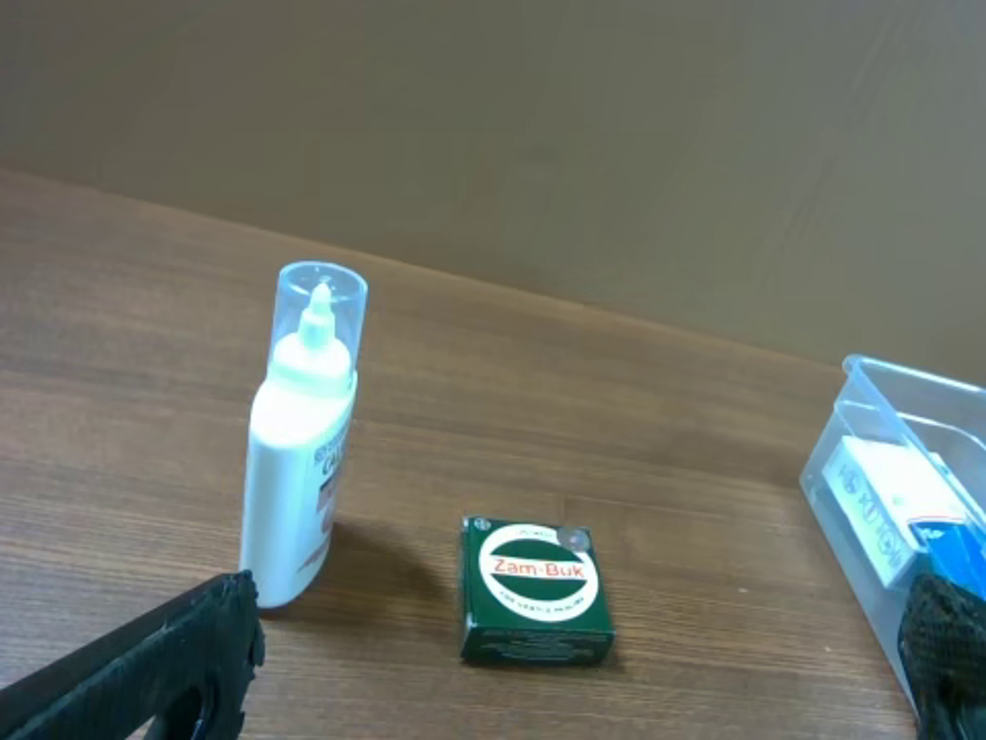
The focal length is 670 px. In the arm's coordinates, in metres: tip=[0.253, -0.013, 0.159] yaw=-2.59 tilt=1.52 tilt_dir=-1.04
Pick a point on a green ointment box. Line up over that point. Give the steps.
Green ointment box: pixel (531, 574)
Going straight down, the gripper lands: below the picture
Gap right in the picture ~ 0.020 m
Gap up in the picture ~ 0.146 m
Picture right, in the arm's axes = (cos(yaw), sin(yaw)) = (cos(-2.59), sin(-2.59)) = (-0.852, -0.524)
Picture up, in the arm's axes = (-sin(yaw), cos(yaw)) = (0.524, -0.852)
Move = gap right * picture right + gap up * picture up = 0.020 * (-0.852, -0.524) + 0.146 * (0.524, -0.852) = (0.059, -0.135) m
Target = tip + move = (0.253, -0.013) + (0.059, -0.135) = (0.312, -0.148) m
Distance to move = sqrt(0.059**2 + (-0.135)**2) = 0.147 m
Already lined up (within 0.02 m)? 0.147 >= 0.02, so no
